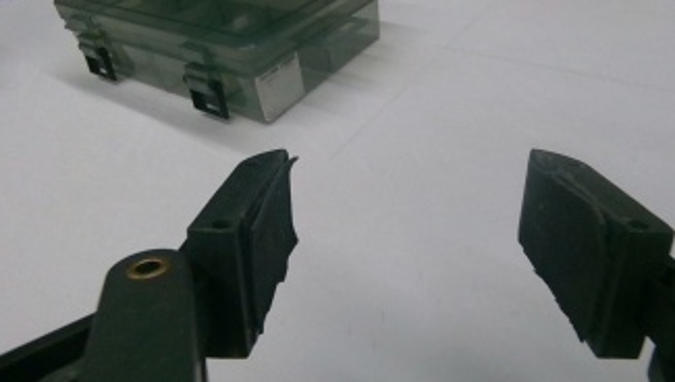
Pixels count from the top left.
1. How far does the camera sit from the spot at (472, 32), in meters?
0.316 m
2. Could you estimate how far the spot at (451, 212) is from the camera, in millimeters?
197 mm
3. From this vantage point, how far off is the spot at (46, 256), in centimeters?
21.6 cm
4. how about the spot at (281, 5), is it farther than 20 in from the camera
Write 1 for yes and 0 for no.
0
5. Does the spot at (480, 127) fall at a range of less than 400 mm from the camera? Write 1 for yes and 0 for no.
1
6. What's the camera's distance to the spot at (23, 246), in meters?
0.223 m
